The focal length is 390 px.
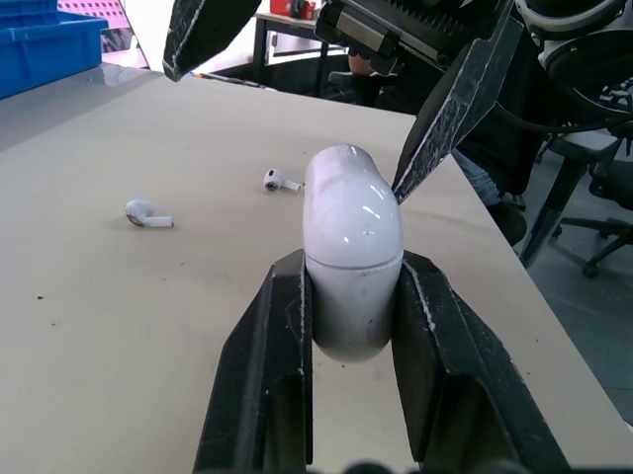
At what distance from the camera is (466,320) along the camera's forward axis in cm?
6.8

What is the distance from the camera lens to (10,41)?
37.9 centimetres

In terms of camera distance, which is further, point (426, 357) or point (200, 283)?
point (200, 283)

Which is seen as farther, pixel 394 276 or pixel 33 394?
pixel 33 394

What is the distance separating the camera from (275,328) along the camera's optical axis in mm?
66

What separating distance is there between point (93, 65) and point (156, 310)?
520mm

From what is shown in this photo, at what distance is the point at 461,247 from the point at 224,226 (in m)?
0.165

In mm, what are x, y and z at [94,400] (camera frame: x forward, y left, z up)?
(138, 81, -59)

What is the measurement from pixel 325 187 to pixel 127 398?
0.116 metres

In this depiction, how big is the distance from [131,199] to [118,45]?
0.950 meters

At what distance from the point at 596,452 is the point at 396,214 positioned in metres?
0.152

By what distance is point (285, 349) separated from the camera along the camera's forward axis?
0.205 ft

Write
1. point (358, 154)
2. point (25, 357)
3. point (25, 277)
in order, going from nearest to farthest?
1. point (358, 154)
2. point (25, 357)
3. point (25, 277)

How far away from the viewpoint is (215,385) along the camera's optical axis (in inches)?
2.42

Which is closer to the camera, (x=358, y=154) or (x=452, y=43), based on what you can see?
(x=358, y=154)

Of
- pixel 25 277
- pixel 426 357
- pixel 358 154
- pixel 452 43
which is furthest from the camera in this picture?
pixel 25 277

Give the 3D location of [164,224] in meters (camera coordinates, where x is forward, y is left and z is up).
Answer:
(0.235, 0.094, 0.008)

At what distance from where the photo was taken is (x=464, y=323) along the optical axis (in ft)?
0.220

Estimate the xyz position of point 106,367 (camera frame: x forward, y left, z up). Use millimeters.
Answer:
(150, 84, -51)

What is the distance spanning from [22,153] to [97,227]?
0.433ft

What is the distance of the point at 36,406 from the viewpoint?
0.133 meters

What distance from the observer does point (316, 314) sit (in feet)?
0.268

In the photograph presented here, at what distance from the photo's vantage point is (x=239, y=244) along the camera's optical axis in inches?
9.21
